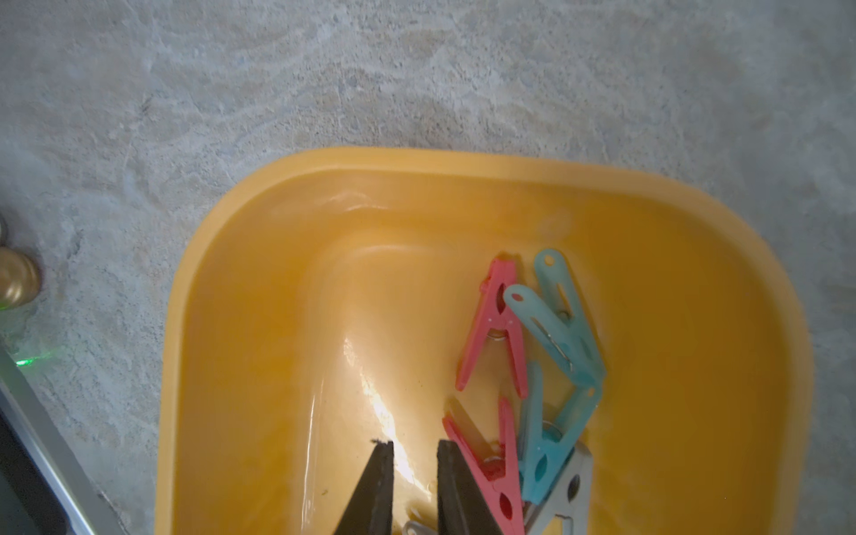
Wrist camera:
<question>Compute the up-down displacement of the red clothespin near column 495, row 316 from the gripper's pointing axis in the gripper's frame.</question>
<answer>0.8 inches up</answer>
<question>How far should I advance the hand so its fingertips are level with the red clothespin near column 495, row 316?</question>
<answer>1.8 inches</answer>
<question>Does the end effector need a leftward or rightward shift to align with the red clothespin near column 495, row 316?</question>
<answer>Right</answer>
